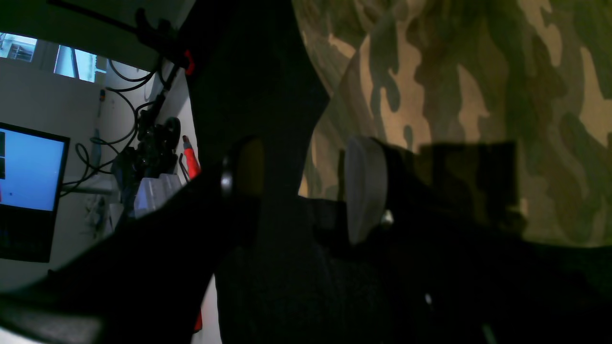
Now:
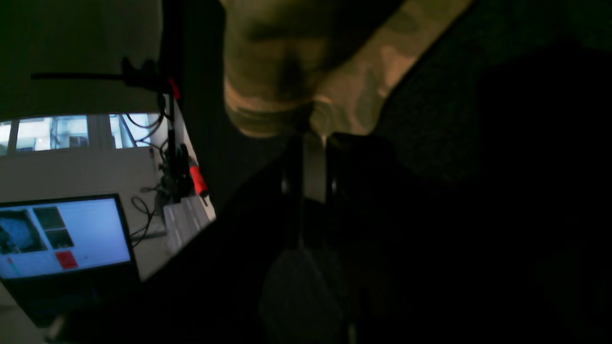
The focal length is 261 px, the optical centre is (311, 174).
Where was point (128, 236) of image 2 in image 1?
[61, 184]
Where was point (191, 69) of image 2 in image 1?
[226, 63]
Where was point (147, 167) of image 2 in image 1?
[92, 110]
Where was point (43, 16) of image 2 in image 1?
out of view
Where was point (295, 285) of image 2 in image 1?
[300, 298]
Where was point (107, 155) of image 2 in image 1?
[48, 80]
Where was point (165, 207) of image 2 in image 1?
[144, 178]
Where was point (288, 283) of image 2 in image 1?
[291, 294]
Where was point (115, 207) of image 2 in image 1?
[62, 151]
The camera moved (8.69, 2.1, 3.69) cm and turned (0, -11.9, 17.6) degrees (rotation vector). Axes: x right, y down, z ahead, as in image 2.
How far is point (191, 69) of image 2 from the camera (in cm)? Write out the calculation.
Same point in image 1: (226, 63)
Lens distortion: small
Without the rotation = (226, 63) rotated by (0, 11.9, -17.6) degrees = (255, 90)
Parallax in x = 255 - 191 = 64 px
Pixels from centre = 255 - 311 = -56 px
Depth = (focal length * move right - pixels from centre * move ahead) / parallax = (261 * 8.69 - (-56) * 3.69) / 64 = (2268.09 - (-206.64)) / 64 = 2474.73 / 64 = 38.7 cm
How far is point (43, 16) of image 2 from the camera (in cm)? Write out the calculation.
Same point in image 1: out of view, so can't triangulate
Depth by eye ~ 48.1 cm
